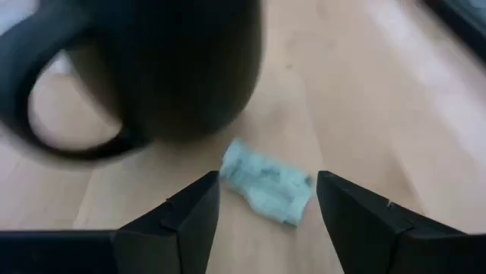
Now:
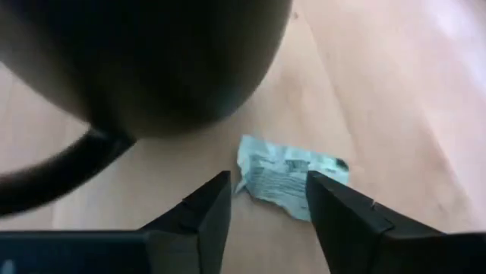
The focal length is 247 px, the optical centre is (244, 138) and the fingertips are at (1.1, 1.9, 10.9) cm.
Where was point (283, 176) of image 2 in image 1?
[263, 183]
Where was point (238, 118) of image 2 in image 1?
[232, 135]
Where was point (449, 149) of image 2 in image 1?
[412, 171]
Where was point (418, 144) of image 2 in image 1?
[383, 164]
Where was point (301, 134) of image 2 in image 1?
[281, 152]
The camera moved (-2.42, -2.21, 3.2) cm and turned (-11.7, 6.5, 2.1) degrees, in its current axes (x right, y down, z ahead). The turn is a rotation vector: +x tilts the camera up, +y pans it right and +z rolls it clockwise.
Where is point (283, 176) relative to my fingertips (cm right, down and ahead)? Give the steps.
Match in image 1: (263, 183)
Lens distortion: small
Without the rotation = (263, 183) rotated by (11.7, -6.5, -2.1) degrees = (235, 132)
Shift in x = 235 - 283 = -48 px
Pixels from centre = 235 - 244 = -9 px
Depth = (focal length * move right - pixels from centre * move ahead) / shift = (247 * (-2.42) - (-9) * 3.2) / (-48) = (-597.74 - (-28.8)) / (-48) = -568.94 / (-48) = 11.9 cm
Right of the camera = (x - centre x) * depth / focal length = (283 - 244) * 11.9 / 247 = 1.9 cm
Down from the camera = (y - centre y) * depth / focal length = (176 - 138) * 11.9 / 247 = 1.8 cm
Offset = (right, down, depth) - fingertips = (1.9, 1.8, 11.9) - (1.1, 1.9, 10.9) = (0.8, -0.1, 1.0) cm
If I closed now, would that point be between the fingertips? maybe
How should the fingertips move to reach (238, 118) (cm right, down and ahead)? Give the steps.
Match in image 1: (232, 135)
Lens distortion: small
Without the rotation = (232, 135) rotated by (11.7, -6.5, -2.1) degrees = (202, 84)
Shift in x = 202 - 238 = -36 px
Pixels from centre = 202 - 244 = -42 px
Depth = (focal length * move right - pixels from centre * move ahead) / shift = (247 * (-2.42) - (-42) * 3.2) / (-36) = (-597.74 - (-134.4)) / (-36) = -463.34 / (-36) = 12.9 cm
Right of the camera = (x - centre x) * depth / focal length = (238 - 244) * 12.9 / 247 = -0.3 cm
Down from the camera = (y - centre y) * depth / focal length = (118 - 138) * 12.9 / 247 = -1.0 cm
Offset = (right, down, depth) - fingertips = (-0.3, -1.0, 12.9) - (1.1, 1.9, 10.9) = (-1.4, -2.9, 2.0) cm
If I closed now, would that point be between the fingertips? no
